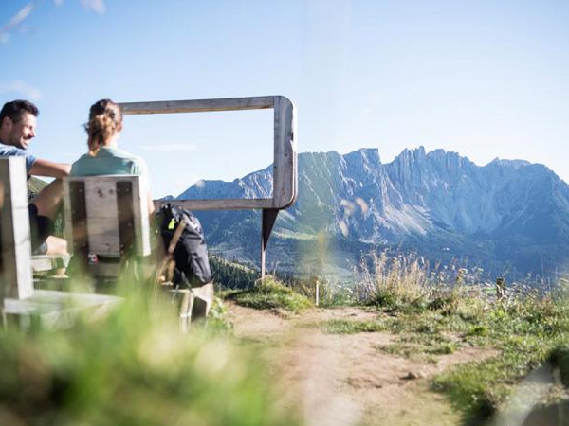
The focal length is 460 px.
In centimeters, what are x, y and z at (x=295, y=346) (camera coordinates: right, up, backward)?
(11, -134, -458)

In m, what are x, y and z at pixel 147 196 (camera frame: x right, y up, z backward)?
(-0.90, 0.11, -3.02)

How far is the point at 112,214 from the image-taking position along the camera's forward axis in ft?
9.61

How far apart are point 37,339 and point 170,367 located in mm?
344

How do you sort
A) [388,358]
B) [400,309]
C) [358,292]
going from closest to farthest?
[388,358]
[400,309]
[358,292]

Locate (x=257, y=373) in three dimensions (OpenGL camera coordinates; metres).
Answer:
(-0.07, -0.43, -1.23)

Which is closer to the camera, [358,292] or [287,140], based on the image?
[287,140]

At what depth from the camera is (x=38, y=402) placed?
3.05 feet

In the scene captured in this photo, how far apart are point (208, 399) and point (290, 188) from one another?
5.02m

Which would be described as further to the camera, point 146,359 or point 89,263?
point 89,263

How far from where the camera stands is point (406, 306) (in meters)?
7.18

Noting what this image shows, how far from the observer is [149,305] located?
5.60 ft

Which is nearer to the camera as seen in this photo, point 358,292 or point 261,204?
point 261,204

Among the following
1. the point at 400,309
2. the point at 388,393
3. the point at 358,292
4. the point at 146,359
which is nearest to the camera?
the point at 146,359

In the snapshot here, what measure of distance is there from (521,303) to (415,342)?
11.3 feet

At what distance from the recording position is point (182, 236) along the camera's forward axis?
129 inches

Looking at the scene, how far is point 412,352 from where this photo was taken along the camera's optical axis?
4578 mm

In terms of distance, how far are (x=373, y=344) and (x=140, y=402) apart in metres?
4.32

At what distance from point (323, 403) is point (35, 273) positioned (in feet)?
10.4

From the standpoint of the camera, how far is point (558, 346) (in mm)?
4113

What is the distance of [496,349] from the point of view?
476 centimetres

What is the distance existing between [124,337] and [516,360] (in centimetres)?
403

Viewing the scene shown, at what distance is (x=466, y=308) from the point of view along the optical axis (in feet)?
22.4
